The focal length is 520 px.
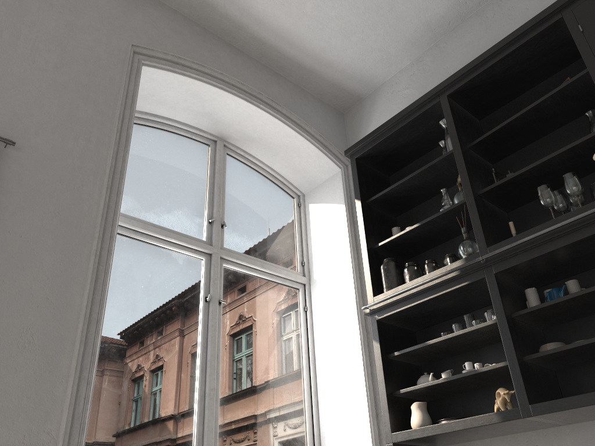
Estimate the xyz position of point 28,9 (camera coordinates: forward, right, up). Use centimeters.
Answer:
(286, -150, 121)

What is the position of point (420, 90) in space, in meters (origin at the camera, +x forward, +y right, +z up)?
(4.06, 0.97, 1.08)

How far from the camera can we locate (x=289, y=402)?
3.58m

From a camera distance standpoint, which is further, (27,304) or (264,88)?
(264,88)

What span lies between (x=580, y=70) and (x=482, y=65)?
56 cm

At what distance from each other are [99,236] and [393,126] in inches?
81.7

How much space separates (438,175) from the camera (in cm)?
337

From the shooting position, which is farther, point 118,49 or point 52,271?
point 118,49

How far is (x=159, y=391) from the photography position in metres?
2.98

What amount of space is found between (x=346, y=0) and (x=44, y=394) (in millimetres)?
3164

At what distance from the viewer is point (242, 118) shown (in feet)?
13.1

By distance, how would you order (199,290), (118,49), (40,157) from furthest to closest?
(199,290), (118,49), (40,157)

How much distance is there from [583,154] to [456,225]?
2.69 feet

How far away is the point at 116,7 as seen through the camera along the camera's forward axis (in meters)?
3.33

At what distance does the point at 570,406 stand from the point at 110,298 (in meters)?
2.42

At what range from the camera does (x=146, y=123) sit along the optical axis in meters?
3.75

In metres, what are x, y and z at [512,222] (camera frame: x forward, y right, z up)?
(2.79, 1.17, 0.03)

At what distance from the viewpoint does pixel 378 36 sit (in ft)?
13.2

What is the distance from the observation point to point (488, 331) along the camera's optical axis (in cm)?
271

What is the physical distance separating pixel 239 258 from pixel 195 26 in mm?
1742

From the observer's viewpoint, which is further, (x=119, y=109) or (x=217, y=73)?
(x=217, y=73)

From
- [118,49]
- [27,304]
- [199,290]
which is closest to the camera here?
[27,304]

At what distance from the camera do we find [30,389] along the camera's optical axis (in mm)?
2081
